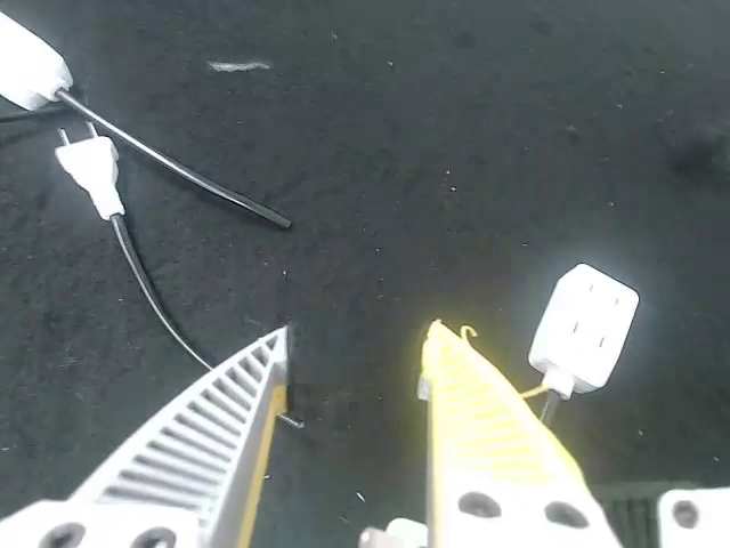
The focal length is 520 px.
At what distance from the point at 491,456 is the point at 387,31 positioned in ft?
0.920

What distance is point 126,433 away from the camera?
0.192 metres

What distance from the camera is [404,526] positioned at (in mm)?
183

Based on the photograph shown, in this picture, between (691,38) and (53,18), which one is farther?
(691,38)

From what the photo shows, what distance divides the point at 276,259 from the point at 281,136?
2.79 inches

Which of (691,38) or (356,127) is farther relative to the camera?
(691,38)

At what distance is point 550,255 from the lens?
0.247 meters

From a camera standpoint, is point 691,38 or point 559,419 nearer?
point 559,419

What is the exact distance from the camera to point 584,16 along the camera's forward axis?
330 mm

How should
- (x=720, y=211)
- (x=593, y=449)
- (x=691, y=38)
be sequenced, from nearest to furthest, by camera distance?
1. (x=593, y=449)
2. (x=720, y=211)
3. (x=691, y=38)

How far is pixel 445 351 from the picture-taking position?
0.110 m

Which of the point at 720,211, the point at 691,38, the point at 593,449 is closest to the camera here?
the point at 593,449

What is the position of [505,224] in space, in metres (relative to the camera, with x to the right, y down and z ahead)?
(0.075, -0.020, 0.253)

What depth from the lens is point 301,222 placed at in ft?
0.791

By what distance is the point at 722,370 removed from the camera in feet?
0.745

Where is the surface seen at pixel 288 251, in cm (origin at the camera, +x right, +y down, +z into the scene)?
(-2.9, -0.7, 23.3)

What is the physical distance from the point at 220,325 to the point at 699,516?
16.9 centimetres

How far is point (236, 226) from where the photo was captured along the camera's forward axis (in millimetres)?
236

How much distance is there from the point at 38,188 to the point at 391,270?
163 mm

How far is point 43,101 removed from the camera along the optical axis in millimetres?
249

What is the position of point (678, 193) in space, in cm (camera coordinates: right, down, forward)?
(17.0, -3.8, 27.1)

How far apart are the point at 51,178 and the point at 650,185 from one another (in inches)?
11.59

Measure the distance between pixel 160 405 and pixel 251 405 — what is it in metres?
0.116
